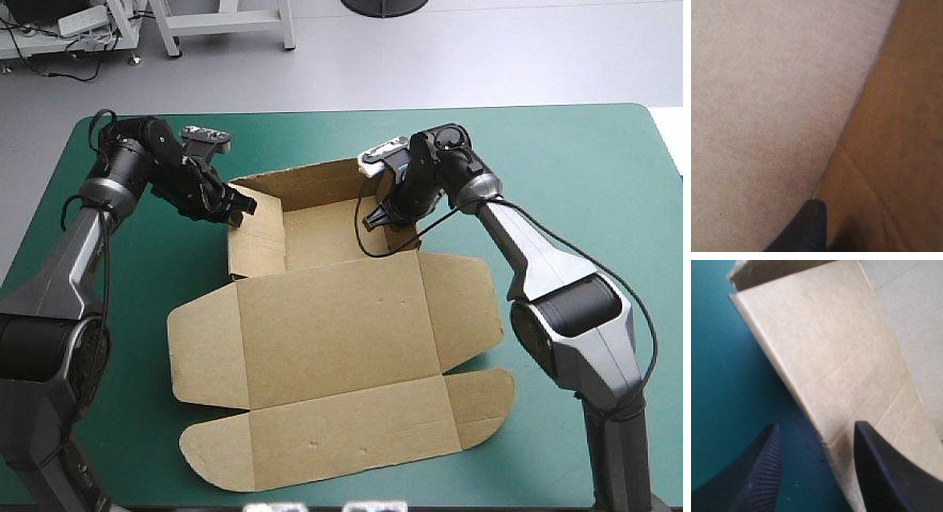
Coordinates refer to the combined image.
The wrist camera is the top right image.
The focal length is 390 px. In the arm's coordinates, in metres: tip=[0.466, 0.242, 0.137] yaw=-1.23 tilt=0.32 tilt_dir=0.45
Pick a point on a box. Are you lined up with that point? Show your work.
Box: at (889, 239)
Going straight down, the gripper lands at: (861, 228)
Error right in the image ≈ 0.006 m
Error up in the image ≈ 0.008 m (as if seen from straight overhead; perspective puts the point's pixel below the landing spot)
Image right, in the arm's axes = (cos(yaw), sin(yaw)) = (cos(-1.23), sin(-1.23)) = (0.334, -0.942)
Image up, in the arm's axes = (-sin(yaw), cos(yaw)) = (0.942, 0.334)
Move = error right × image right + error up × image up = 0.006 × (0.334, -0.942) + 0.008 × (0.942, 0.334) = (0.010, -0.003) m
New position = tip + move = (0.466, 0.242) + (0.010, -0.003) = (0.476, 0.239) m
Distance to move = √(0.010² + (-0.003)²) = 0.010 m
Lined up (within 0.02 m)? 0.010 < 0.02, so yes
